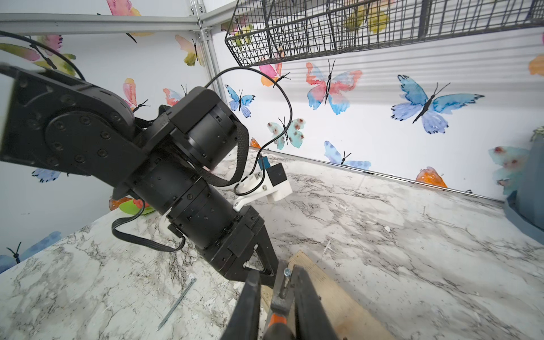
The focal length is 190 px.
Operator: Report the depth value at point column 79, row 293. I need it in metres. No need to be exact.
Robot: It's about 0.32 m away.
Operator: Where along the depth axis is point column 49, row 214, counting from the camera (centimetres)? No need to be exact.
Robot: Its depth is about 46 cm.
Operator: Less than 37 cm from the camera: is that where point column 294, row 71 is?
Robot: No
